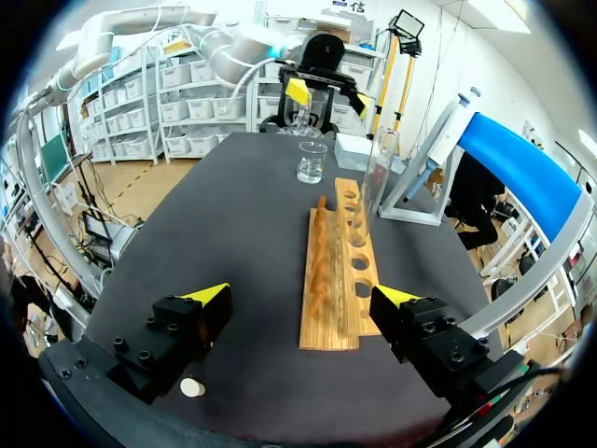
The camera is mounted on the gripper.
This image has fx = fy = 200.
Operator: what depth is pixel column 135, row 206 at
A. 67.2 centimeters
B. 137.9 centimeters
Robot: B
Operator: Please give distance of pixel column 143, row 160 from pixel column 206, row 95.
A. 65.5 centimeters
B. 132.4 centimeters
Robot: B
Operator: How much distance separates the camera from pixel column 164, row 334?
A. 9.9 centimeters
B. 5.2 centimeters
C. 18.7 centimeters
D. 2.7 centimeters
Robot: B
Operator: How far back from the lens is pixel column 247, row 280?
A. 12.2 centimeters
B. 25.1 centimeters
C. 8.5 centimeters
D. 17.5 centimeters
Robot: B
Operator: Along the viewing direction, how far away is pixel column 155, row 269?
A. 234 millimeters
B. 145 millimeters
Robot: A
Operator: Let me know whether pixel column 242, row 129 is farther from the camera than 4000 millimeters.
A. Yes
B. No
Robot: B
